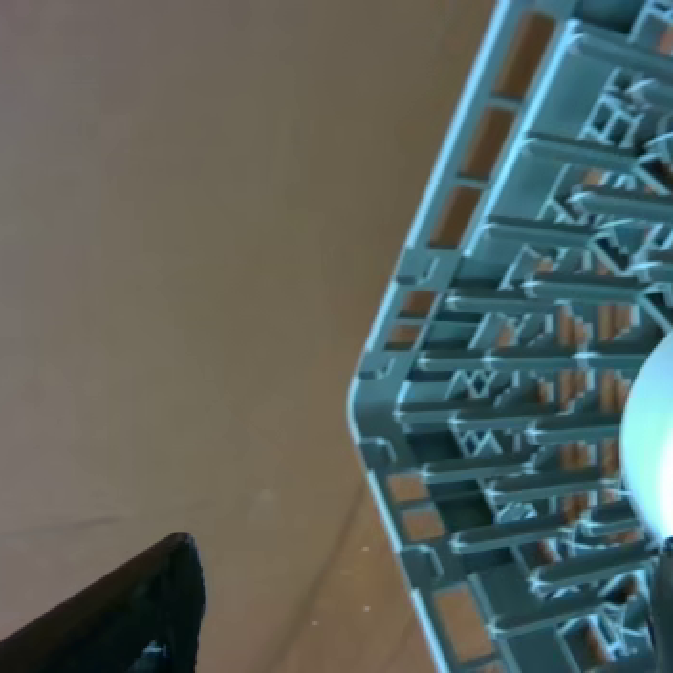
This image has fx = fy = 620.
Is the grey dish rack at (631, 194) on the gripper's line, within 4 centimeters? no
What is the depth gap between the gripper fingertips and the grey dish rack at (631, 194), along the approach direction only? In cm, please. ~22.5 centimeters
